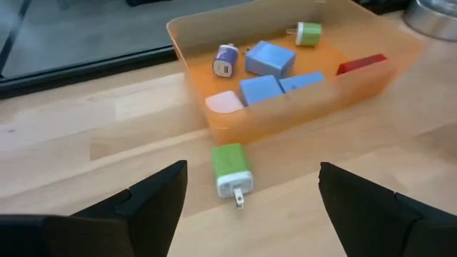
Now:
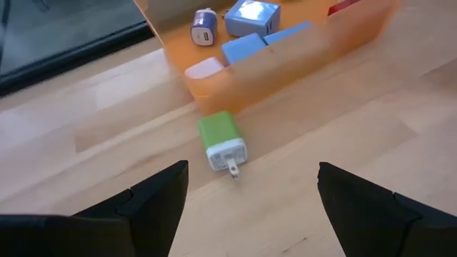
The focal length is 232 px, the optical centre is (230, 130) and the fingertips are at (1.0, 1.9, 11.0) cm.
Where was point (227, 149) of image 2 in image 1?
[236, 180]
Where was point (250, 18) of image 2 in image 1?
[269, 60]
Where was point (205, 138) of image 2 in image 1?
[216, 167]
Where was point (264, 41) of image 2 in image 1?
[279, 84]
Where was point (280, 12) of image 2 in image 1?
[295, 59]
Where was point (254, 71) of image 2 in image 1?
[269, 112]
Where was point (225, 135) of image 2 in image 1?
[235, 167]
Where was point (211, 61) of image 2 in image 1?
[229, 95]
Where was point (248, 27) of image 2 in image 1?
[265, 68]
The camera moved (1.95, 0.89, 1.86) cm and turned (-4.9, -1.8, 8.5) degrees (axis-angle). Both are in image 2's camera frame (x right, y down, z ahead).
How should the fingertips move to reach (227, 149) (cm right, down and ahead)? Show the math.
Match in image 1: (236, 180)
Lens distortion: small
With the camera's turn undone = (236, 180) rotated by (4.9, 1.8, -8.5) degrees = (249, 158)
Disparity in x = 249 - 227 = 22 px
Pixels from centre = 249 - 230 = 19 px
Depth = (focal length · move right - pixels from centre · move ahead) / disparity = (232 · 1.95 - 19 · 1.86) / 22 = (452.4 - 35.34) / 22 = 417.06 / 22 = 19.0 cm
Right of the camera = (x - centre x) · depth / focal length = (227 - 230) · 19.0 / 232 = -0.2 cm
Down from the camera = (y - centre y) · depth / focal length = (149 - 130) · 19.0 / 232 = 1.6 cm
Offset = (right, down, depth) - fingertips = (-0.2, 1.6, 19.0) - (1.0, 1.9, 11.0) = (-1.2, -0.3, 8.0) cm
Between the fingers? no
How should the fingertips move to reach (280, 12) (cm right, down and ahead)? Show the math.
Match in image 1: (295, 59)
Lens distortion: small
With the camera's turn undone = (295, 59) rotated by (4.9, 1.8, -8.5) degrees = (292, 26)
Disparity in y = 26 - 12 = 14 px
Pixels from centre = 26 - 130 = -104 px
Depth = (focal length · move down - pixels from centre · move ahead) / disparity = (232 · 0.89 - (-104) · 1.86) / 14 = (206.48 - (-193.44)) / 14 = 399.92 / 14 = 28.6 cm
Right of the camera ≈ 6.1 cm
Down from the camera ≈ -14.8 cm
Offset = (right, down, depth) - fingertips = (6.1, -14.8, 28.6) - (1.0, 1.9, 11.0) = (5.1, -16.7, 17.6) cm
Between the fingers? no
